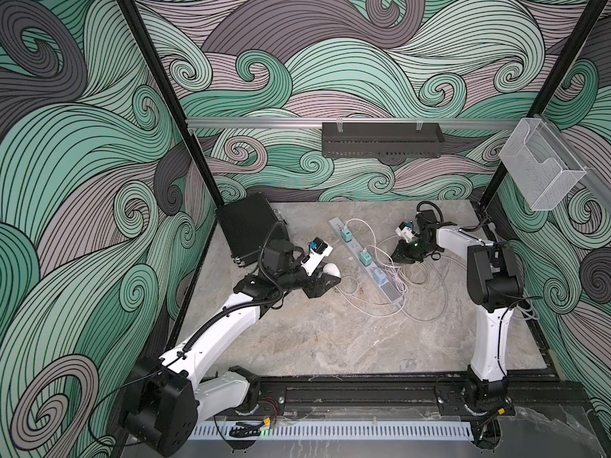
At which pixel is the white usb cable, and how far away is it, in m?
(404, 297), 0.919 m
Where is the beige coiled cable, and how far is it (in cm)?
(401, 319), 89.9 cm
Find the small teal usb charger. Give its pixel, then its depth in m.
(347, 236), 1.035 m
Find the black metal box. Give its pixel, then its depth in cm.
(244, 217), 110.8 cm
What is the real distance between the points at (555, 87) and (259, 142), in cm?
100.0
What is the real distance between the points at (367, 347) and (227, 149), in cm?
87.4
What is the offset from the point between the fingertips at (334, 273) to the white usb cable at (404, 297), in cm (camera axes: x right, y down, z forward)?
23.0, 10.1, 13.4
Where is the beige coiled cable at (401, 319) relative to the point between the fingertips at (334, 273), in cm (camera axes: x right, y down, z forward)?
21.4, 16.9, 11.4
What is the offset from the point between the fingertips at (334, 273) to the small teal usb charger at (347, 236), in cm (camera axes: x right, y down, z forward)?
4.3, -9.6, 24.9
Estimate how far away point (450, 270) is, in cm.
101.7
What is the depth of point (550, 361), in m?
0.84
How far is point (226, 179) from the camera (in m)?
1.18
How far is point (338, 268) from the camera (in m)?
1.02
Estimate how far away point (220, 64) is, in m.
0.83
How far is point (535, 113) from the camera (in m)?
0.92
